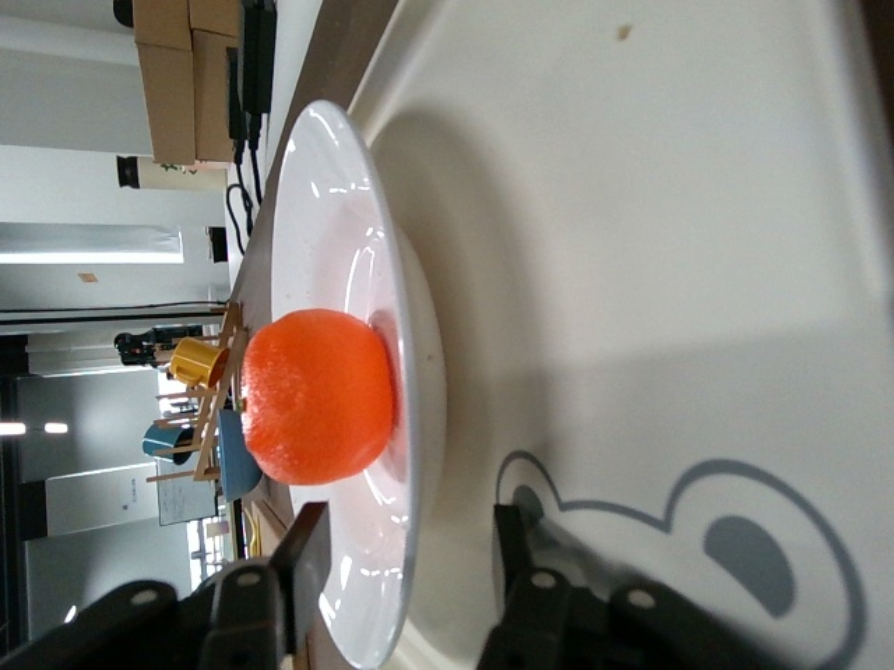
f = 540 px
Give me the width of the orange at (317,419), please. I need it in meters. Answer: 0.057 meters
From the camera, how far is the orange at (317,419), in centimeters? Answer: 19.3 centimeters
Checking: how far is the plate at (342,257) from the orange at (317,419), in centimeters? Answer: 9.9 centimeters
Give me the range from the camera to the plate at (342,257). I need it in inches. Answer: 10.4 inches
